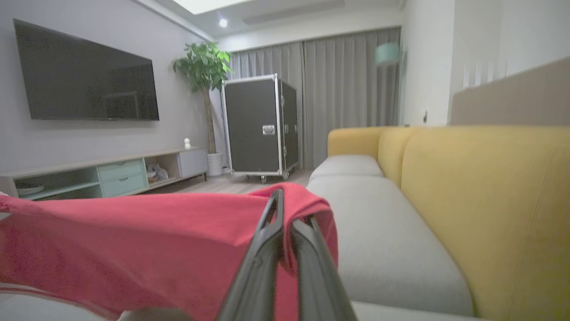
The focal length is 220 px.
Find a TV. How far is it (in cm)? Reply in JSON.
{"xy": [87, 76], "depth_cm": 186.5}
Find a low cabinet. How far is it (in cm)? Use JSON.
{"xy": [111, 176], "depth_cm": 186.6}
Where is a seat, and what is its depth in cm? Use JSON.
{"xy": [383, 240], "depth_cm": 64.0}
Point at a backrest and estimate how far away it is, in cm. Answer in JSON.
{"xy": [485, 200], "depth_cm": 49.9}
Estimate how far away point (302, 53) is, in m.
3.411
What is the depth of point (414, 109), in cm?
228.6
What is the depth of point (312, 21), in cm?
324.5
